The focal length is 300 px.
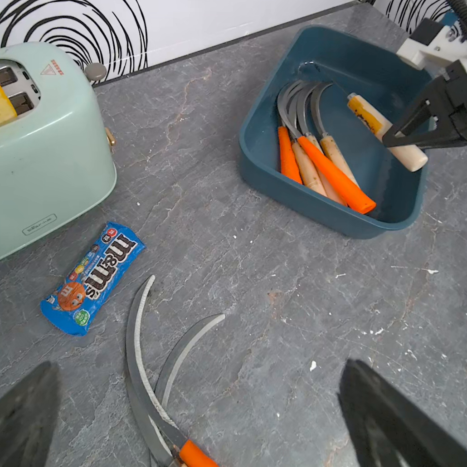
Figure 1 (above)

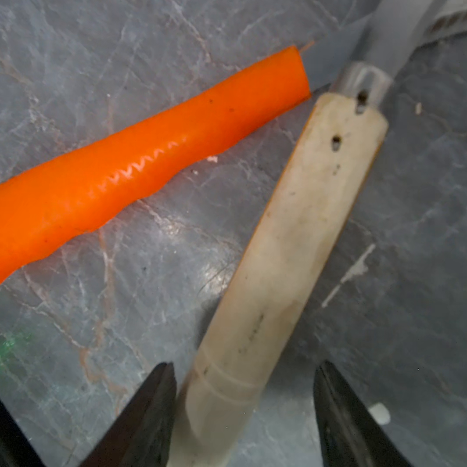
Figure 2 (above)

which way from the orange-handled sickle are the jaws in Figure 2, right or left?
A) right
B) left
A
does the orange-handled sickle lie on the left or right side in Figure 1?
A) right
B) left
A
